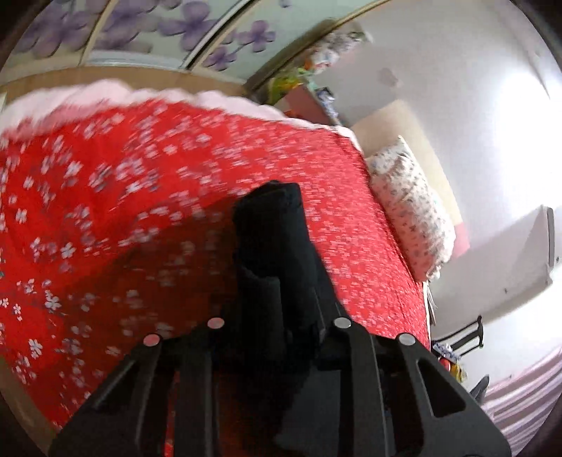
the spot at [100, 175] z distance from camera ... 10.7 centimeters
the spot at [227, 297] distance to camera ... 16.0 centimeters
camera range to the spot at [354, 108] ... 156.1 centimeters
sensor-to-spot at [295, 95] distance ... 141.1 centimeters
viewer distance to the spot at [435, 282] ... 175.7 centimeters
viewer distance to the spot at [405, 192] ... 101.3 centimeters
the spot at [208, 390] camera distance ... 4.9 centimeters
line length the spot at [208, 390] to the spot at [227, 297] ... 11.3 centimeters
